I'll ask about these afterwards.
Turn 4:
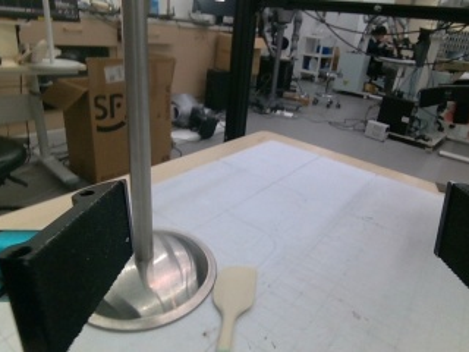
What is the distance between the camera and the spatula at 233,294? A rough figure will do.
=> 0.32 m
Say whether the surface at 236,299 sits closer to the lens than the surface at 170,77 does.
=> yep
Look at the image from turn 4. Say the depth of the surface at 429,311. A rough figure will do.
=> 0.31 m
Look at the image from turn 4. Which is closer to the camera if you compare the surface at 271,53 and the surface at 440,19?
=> the surface at 440,19
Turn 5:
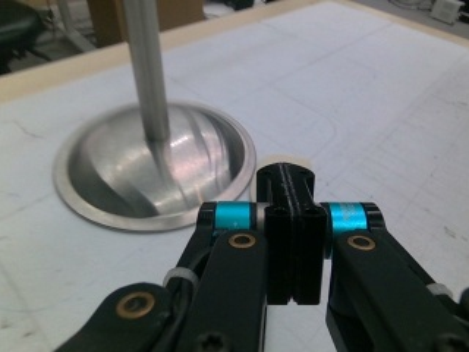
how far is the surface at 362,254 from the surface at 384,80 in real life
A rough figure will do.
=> 0.37 m
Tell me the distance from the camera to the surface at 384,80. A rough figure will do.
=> 0.37 m
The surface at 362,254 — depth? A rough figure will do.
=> 0.06 m
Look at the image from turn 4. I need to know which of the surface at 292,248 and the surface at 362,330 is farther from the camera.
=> the surface at 292,248
